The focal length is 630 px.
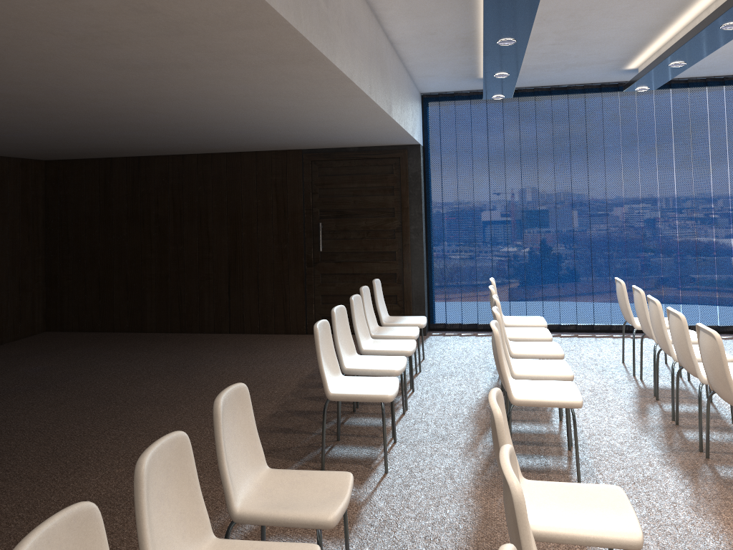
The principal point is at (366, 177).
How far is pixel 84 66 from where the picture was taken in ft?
10.8

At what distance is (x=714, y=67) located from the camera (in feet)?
23.5

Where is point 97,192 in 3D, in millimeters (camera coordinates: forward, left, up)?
(8917, 3820, -202)

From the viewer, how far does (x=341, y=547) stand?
10.2 ft

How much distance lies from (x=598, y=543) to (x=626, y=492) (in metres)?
1.56

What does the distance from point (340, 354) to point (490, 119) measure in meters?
4.44

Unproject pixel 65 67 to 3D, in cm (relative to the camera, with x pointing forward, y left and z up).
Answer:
(332, 159, 58)

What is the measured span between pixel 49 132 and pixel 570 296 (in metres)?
6.25

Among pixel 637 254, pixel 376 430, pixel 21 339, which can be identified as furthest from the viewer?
pixel 21 339

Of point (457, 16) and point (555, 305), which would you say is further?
point (555, 305)

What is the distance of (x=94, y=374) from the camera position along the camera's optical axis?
656cm

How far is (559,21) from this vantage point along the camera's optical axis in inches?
203

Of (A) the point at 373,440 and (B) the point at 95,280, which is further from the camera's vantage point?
(B) the point at 95,280

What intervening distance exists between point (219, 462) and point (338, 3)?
2.42 meters

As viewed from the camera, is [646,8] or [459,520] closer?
[459,520]

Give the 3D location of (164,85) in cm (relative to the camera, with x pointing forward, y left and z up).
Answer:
(387, 124, 57)

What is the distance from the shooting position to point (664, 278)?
7710mm

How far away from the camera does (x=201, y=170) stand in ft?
28.4

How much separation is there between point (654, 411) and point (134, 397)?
4453 millimetres

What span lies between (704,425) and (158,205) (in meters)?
6.92

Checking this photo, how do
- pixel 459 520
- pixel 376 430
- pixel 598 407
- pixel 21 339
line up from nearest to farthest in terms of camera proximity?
pixel 459 520 < pixel 376 430 < pixel 598 407 < pixel 21 339

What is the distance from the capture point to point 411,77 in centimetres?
727

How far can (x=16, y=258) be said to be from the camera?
847 cm
